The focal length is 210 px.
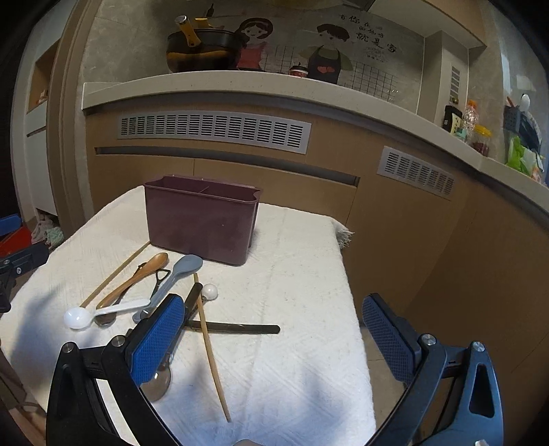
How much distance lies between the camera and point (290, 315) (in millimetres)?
262

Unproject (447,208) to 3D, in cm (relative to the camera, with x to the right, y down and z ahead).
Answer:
(54.9, -7.8, 49.6)

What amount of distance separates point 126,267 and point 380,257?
666 mm

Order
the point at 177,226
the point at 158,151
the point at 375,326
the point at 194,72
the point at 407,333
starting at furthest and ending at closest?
the point at 158,151, the point at 194,72, the point at 177,226, the point at 375,326, the point at 407,333

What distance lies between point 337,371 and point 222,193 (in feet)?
1.045

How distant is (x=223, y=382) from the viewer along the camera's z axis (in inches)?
6.70

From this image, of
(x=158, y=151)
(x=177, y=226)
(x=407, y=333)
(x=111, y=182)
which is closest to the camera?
(x=407, y=333)

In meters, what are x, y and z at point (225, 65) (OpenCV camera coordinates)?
(-0.177, -0.624, 0.585)

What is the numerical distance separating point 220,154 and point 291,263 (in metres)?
0.348

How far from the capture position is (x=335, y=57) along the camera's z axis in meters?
0.738

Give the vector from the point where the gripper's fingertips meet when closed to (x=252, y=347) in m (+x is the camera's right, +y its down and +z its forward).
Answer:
(-0.025, 0.093, 0.084)

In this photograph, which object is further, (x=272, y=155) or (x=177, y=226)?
(x=272, y=155)

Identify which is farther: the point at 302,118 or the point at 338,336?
the point at 302,118

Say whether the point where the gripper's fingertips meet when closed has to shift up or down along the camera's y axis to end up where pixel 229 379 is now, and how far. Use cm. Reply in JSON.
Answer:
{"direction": "down", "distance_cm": 11.3}

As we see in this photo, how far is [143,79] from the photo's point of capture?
1.253ft

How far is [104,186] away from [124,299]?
24.35 inches

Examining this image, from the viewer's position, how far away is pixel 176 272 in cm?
27.6

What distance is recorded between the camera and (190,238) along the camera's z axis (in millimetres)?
309

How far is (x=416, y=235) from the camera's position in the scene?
1.818ft

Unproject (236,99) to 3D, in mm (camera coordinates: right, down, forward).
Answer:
(-89, -326, 437)

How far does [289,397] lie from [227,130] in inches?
21.28

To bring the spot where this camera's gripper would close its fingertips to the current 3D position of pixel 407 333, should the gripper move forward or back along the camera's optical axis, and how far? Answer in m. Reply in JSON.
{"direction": "back", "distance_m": 0.062}

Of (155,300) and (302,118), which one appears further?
(302,118)

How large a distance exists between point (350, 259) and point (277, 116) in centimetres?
46.4

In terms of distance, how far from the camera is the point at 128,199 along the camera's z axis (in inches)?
17.67

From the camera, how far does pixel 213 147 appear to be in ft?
1.647

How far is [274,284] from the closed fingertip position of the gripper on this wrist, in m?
0.184
